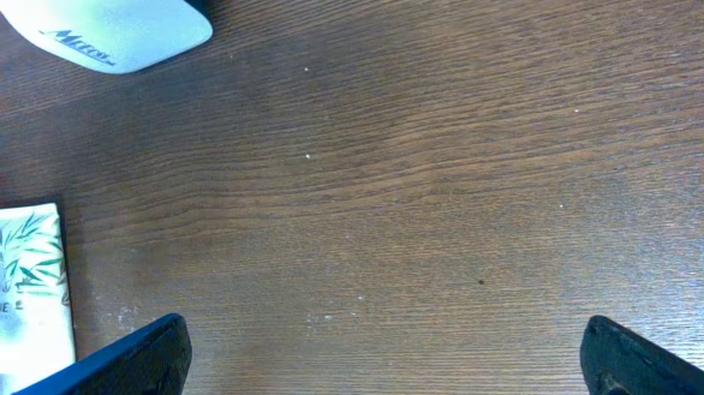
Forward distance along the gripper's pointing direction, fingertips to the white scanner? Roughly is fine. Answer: 146 mm
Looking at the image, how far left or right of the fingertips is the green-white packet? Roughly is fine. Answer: 232 mm to the left
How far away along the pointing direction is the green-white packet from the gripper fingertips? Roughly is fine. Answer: 129 mm
